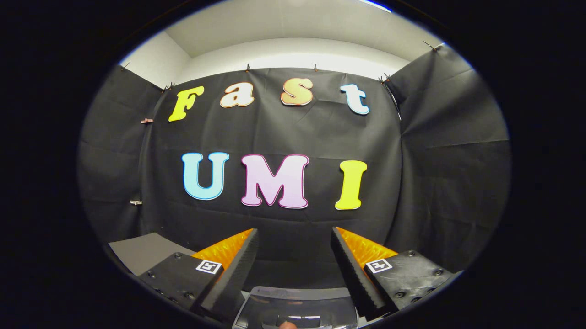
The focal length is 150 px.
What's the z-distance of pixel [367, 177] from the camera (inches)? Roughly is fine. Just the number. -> 27
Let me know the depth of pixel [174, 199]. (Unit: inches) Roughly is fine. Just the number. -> 24
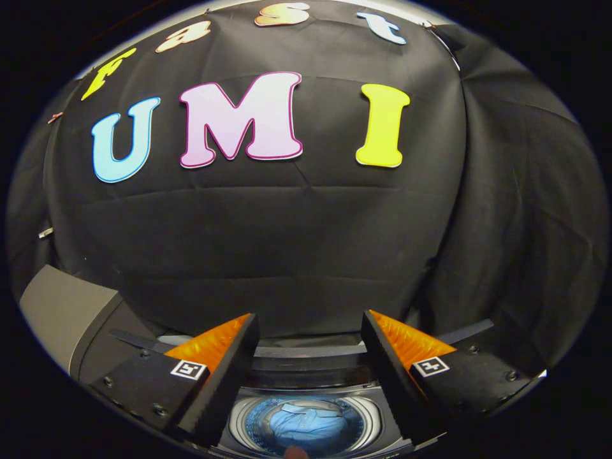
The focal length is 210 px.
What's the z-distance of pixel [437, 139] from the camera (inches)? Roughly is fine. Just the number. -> 21
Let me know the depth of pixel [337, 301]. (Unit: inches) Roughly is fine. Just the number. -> 30
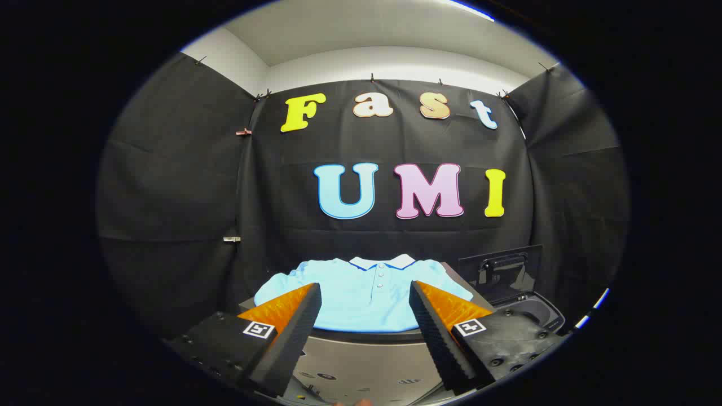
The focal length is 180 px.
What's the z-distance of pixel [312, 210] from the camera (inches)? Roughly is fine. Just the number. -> 35
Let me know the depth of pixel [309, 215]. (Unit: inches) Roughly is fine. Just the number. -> 35
